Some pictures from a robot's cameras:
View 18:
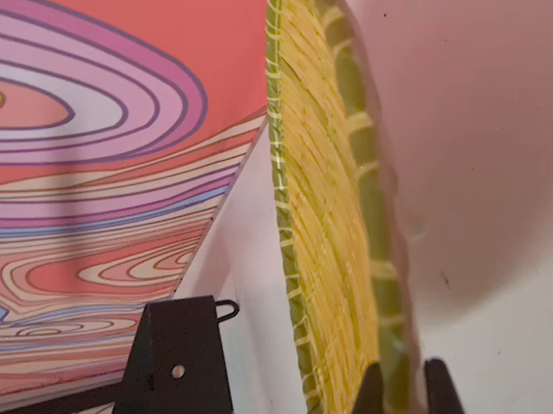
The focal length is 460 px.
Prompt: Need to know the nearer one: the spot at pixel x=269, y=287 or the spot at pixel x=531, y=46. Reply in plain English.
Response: the spot at pixel x=531, y=46

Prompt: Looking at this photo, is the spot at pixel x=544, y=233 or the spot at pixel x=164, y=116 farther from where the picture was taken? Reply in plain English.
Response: The spot at pixel x=164, y=116 is farther.

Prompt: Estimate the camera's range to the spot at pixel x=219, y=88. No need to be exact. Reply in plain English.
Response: 40 cm or so.

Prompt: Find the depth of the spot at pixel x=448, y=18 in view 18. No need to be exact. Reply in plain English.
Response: Depth: 19 cm.

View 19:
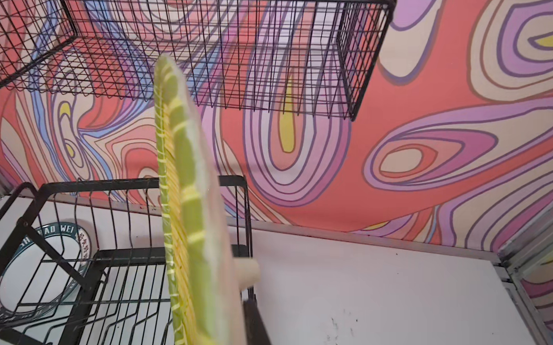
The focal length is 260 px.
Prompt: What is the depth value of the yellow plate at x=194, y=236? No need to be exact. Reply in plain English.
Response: I'd estimate 7 cm.

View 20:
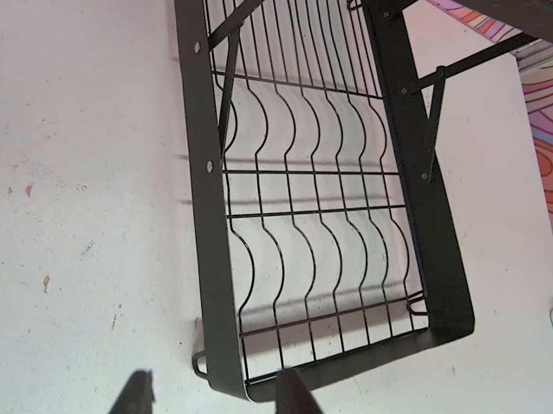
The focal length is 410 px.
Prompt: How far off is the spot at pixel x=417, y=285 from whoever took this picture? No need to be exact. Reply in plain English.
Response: The depth is 50 cm.

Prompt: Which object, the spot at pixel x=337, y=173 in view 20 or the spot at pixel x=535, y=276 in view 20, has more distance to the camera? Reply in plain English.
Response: the spot at pixel x=535, y=276 in view 20

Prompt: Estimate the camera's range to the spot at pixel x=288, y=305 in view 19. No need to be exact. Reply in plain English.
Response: 48 cm.

